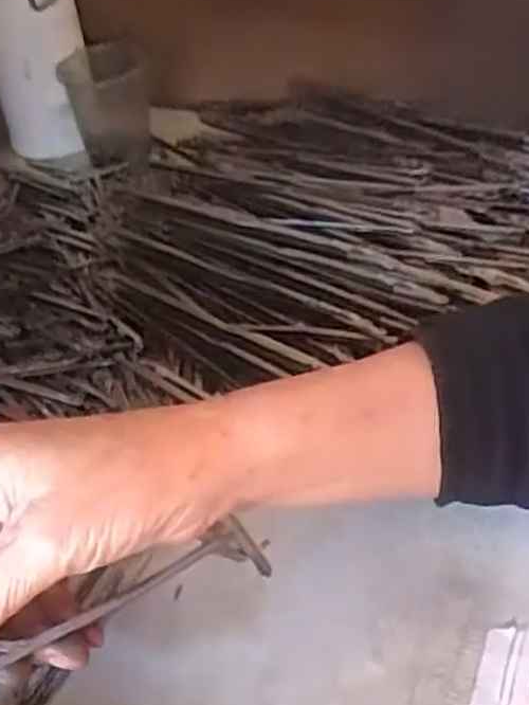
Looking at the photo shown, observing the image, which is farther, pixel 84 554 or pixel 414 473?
pixel 414 473

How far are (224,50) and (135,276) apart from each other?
12.30 inches

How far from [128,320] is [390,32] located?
0.331 m

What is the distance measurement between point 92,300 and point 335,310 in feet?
0.444

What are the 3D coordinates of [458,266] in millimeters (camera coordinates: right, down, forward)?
(100, -43, 441)

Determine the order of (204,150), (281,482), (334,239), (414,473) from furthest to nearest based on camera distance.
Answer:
(204,150) → (334,239) → (414,473) → (281,482)

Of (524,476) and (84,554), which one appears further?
(524,476)

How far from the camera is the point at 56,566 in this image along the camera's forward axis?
246mm

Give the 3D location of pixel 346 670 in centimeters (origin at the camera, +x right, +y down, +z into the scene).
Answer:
(3.1, 11.7, 29.3)

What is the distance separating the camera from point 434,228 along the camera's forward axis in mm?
468

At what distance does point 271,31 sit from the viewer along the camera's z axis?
671 millimetres

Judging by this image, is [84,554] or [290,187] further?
[290,187]

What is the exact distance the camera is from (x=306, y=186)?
0.510 m

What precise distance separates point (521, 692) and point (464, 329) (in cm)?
13.1

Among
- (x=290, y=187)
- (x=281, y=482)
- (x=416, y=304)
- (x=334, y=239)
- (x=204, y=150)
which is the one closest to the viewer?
(x=281, y=482)

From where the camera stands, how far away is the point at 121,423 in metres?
0.263

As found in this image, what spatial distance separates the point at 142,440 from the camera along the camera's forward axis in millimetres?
260

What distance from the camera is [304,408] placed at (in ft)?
0.925

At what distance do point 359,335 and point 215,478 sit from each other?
155 millimetres

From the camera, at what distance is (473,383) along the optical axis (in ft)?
1.009

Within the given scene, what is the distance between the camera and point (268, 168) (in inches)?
20.98

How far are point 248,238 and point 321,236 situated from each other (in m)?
0.039

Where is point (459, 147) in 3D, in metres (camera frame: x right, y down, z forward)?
(0.116, -0.120, 0.522)
